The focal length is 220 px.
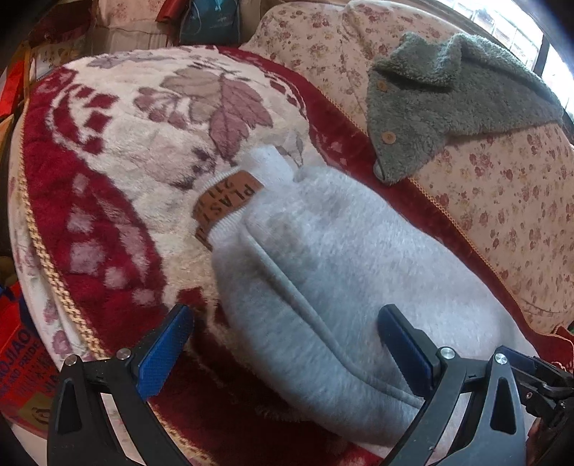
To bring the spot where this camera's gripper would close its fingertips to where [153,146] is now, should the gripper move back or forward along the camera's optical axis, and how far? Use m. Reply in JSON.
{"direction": "forward", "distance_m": 0.021}

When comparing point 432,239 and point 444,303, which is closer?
point 444,303

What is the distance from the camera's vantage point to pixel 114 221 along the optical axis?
12.9 cm

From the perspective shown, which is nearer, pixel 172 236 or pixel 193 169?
pixel 172 236

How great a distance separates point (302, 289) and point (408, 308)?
8.0 cm

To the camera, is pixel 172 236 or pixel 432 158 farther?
pixel 432 158

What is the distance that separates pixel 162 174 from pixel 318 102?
1.112 feet

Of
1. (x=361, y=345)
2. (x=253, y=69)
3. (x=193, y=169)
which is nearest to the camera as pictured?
(x=361, y=345)

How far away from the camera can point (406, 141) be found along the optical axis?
336 millimetres

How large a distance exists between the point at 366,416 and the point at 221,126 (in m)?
0.265

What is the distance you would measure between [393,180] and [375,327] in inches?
13.25

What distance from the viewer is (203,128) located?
0.622 ft

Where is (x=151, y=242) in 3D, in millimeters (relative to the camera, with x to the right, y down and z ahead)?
(-105, 1, 150)

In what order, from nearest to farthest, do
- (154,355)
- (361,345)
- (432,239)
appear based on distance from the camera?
(154,355) < (361,345) < (432,239)

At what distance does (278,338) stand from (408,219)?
351mm

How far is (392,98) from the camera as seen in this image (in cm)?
33.9

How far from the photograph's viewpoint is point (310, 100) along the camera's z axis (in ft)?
1.159

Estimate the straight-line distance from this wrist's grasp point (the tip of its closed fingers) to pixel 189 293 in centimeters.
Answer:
6.6

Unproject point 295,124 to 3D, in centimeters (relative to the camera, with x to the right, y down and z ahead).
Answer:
(1.6, -17.8, 30.5)

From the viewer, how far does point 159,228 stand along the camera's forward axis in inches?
6.27

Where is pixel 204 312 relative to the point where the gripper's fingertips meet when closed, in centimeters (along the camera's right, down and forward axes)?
(-5.3, 1.2, 0.1)

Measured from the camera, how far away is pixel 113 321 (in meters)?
0.105

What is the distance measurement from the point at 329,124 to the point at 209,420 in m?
0.443

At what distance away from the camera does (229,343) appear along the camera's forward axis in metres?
0.124

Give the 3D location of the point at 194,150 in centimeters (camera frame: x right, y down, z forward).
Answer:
(-8.6, -8.6, 18.4)

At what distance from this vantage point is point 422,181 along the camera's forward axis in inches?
14.23

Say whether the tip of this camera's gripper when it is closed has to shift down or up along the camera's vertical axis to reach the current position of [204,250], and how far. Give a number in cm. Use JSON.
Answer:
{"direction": "up", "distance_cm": 2.7}
